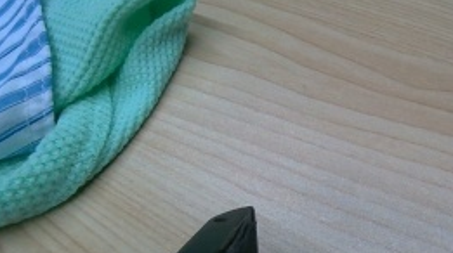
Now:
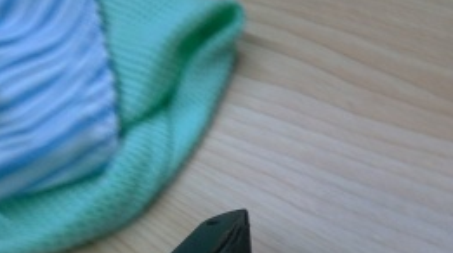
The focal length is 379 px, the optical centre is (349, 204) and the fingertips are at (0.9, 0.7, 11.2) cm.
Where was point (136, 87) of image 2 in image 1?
[75, 64]
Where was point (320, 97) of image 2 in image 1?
[273, 80]
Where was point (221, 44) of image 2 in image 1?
[171, 23]
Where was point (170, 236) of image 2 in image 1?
[109, 220]
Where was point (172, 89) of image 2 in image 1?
[117, 68]
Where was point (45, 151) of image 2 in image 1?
out of view
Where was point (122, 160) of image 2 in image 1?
[56, 138]
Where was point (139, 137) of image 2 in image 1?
[77, 116]
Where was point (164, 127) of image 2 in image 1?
[105, 106]
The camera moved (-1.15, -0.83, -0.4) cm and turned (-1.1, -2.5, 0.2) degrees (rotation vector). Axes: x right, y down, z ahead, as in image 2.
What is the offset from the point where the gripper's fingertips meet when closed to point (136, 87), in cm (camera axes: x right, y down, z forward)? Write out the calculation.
Match in image 1: (75, 64)
Lens distortion: small
Corrected for the turn = (75, 64) rotated by (1.1, 2.5, -0.2) degrees = (97, 61)
Shift in x = 97 − 136 = -39 px
Pixels from centre = 97 − 349 = -252 px
Depth = (focal length × move right − pixels from centre × move ahead) / shift = (379 × (-1.15) − (-252) × (-0.4)) / (-39) = (-435.85 − 100.8) / (-39) = -536.65 / (-39) = 13.8 cm
Right of the camera = (x − centre x) × depth / focal length = (136 − 349) × 13.8 / 379 = -7.8 cm
Down from the camera = (y − centre y) × depth / focal length = (87 − 204) × 13.8 / 379 = -4.3 cm
From the fingertips = (right, down, depth) − fingertips = (-7.8, -4.3, 13.8) − (0.9, 0.7, 11.2) = (-8.7, -5.0, 2.6) cm
Is that point where the fingertips would close? no
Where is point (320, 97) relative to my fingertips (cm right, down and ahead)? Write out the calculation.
Match in image 1: (273, 80)
Lens distortion: small
Corrected for the turn = (273, 80) rotated by (1.1, 2.5, -0.2) degrees = (289, 73)
Shift in x = 289 − 320 = -31 px
Pixels from centre = 289 − 349 = -60 px
Depth = (focal length × move right − pixels from centre × move ahead) / shift = (379 × (-1.15) − (-60) × (-0.4)) / (-31) = (-435.85 − 24) / (-31) = -459.85 / (-31) = 14.8 cm
Right of the camera = (x − centre x) × depth / focal length = (320 − 349) × 14.8 / 379 = -1.1 cm
Down from the camera = (y − centre y) × depth / focal length = (97 − 204) × 14.8 / 379 = -4.2 cm
From the fingertips = (right, down, depth) − fingertips = (-1.1, -4.2, 14.8) − (0.9, 0.7, 11.2) = (-2.0, -4.9, 3.6) cm
Is that point where the fingertips would close? no
